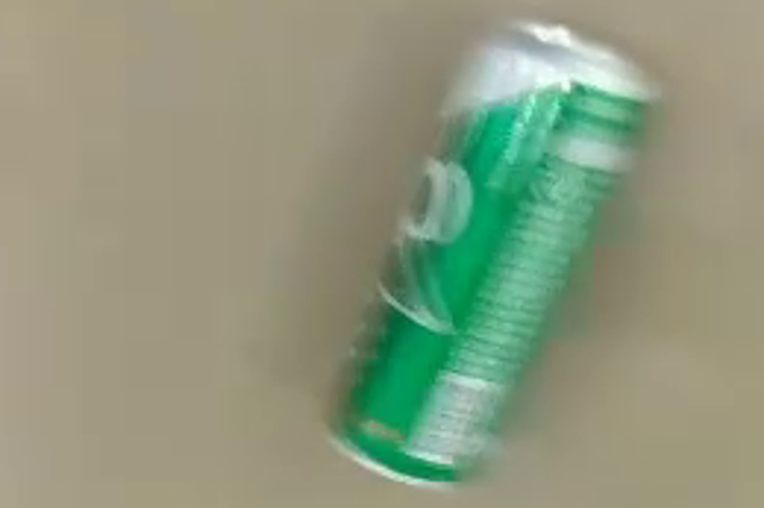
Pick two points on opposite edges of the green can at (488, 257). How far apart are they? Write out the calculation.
Real size ~ 5.0 cm
Edge pixels: (404, 216), (559, 293)
Size in pixels = sqrt((559 - 404)**2 + (293 - 216)**2) = 173 px
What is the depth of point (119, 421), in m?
0.40
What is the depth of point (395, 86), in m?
0.33
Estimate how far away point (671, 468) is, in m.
0.34
